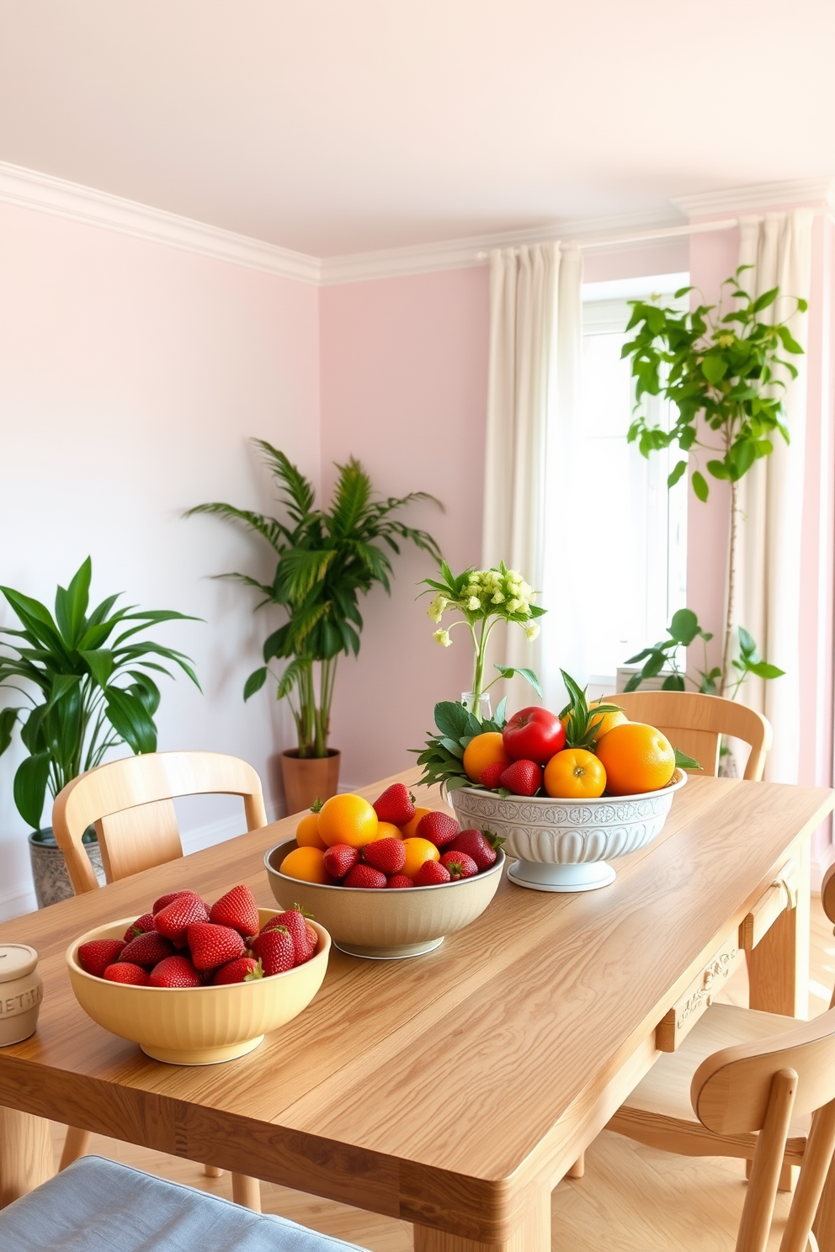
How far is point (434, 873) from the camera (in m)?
1.312
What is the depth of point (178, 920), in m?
1.107
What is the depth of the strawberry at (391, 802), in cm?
144.6
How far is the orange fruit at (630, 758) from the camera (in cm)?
158.3
